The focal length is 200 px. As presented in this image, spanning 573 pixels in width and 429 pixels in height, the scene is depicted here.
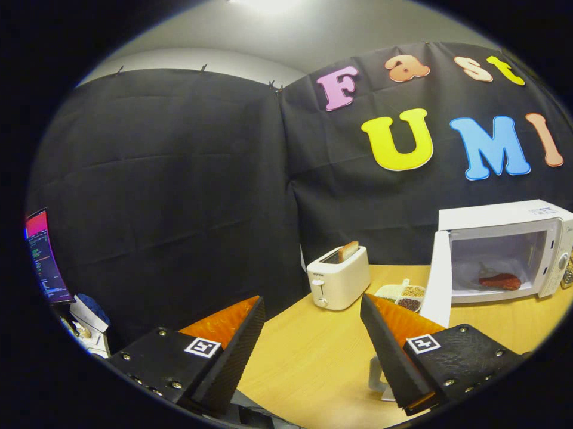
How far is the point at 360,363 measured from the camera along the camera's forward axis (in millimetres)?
243

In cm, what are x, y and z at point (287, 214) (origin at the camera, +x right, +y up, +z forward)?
(0.4, -0.1, 96.9)

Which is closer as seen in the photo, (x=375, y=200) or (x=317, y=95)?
(x=375, y=200)

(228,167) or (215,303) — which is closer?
(215,303)

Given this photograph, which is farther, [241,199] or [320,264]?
[241,199]

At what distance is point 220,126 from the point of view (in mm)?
796

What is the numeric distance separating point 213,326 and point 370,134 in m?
0.936

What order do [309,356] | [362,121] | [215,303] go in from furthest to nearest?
[362,121] → [215,303] → [309,356]

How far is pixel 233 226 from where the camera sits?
78.9cm

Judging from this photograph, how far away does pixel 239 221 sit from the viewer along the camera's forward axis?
0.809 meters

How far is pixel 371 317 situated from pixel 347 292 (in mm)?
409

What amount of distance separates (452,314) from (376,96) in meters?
1.029

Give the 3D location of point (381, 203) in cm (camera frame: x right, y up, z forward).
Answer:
(40.5, 5.8, 76.7)

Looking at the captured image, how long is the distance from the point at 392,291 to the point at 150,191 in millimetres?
907

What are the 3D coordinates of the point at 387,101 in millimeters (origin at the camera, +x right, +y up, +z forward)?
(444, 619, 675)

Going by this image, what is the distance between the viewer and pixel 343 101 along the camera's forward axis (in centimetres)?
82.7

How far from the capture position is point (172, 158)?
25.76 inches

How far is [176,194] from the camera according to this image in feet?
2.164

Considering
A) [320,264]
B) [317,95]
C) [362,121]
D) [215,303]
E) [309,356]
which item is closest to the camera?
[309,356]

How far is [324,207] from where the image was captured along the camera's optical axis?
94.9cm

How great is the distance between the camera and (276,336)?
1.325ft

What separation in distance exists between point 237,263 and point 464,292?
79.1 centimetres

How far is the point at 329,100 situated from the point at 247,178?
2.169 feet
